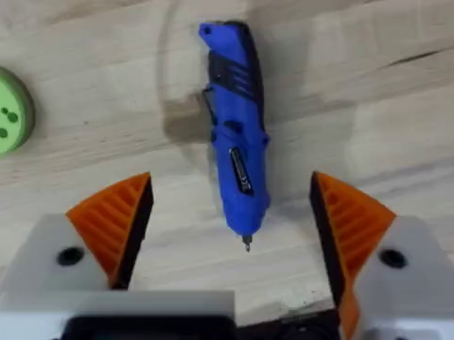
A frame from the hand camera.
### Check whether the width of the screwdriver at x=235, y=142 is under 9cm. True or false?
True

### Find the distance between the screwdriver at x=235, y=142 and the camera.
It's about 31.0cm away.

